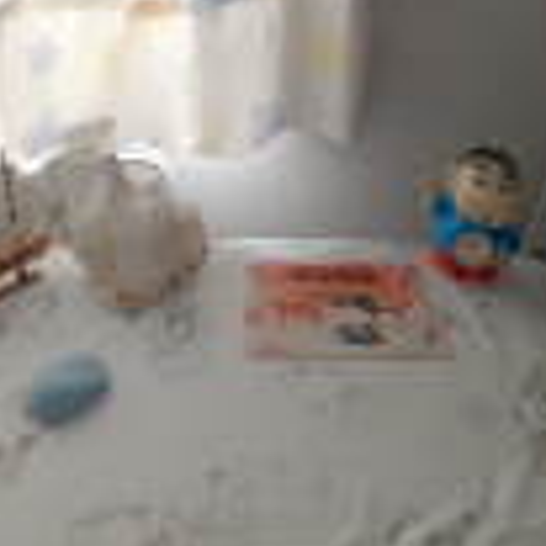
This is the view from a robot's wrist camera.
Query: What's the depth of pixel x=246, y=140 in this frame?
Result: 76.2 centimeters.
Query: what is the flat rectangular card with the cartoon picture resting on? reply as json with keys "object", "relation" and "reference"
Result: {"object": "rectangular card", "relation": "on", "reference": "patterned cloth"}
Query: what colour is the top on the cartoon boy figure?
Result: the figure's top is blue.
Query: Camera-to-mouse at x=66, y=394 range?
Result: 43.7 centimeters.
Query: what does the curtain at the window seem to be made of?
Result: thin fabric
